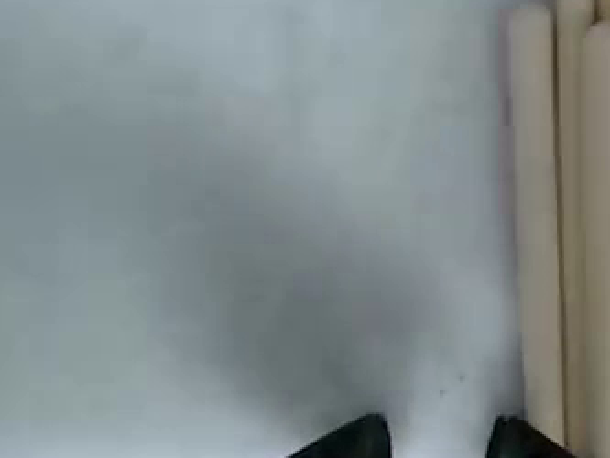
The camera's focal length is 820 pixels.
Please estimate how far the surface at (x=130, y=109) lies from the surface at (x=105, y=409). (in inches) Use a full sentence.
The distance from the surface at (x=130, y=109) to the surface at (x=105, y=409) is 1.7 inches.

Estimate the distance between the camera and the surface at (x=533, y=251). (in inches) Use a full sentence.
The surface at (x=533, y=251) is at a depth of 4.6 inches.

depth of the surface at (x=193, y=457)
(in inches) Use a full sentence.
From where the picture was taken, the surface at (x=193, y=457) is about 5.0 inches away.

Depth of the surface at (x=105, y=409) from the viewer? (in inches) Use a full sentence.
The surface at (x=105, y=409) is at a depth of 5.0 inches.

